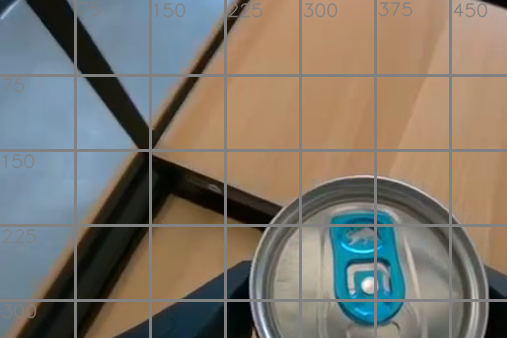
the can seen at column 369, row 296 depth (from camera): 8.6 cm
